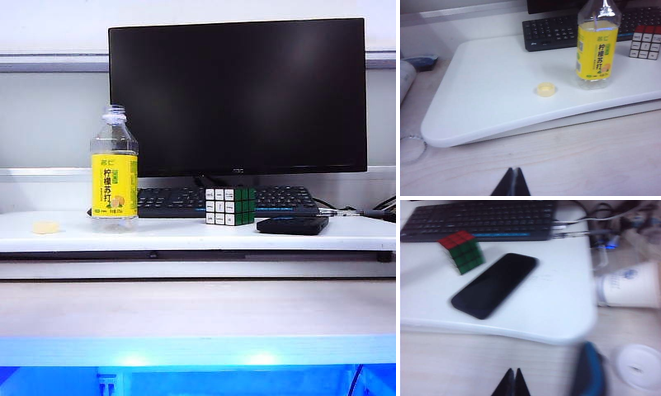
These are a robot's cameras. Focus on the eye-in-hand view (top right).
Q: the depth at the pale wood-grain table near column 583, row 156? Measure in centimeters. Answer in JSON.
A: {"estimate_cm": 29.2}
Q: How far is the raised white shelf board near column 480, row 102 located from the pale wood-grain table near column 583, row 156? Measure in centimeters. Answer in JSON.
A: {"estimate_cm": 19.7}
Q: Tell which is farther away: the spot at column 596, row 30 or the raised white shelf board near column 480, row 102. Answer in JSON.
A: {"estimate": "raised white shelf board near column 480, row 102"}
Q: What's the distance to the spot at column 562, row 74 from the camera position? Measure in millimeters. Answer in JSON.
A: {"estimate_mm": 400}
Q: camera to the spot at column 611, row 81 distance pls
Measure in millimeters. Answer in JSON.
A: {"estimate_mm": 359}
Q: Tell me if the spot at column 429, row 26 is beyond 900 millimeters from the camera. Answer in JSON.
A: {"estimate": false}
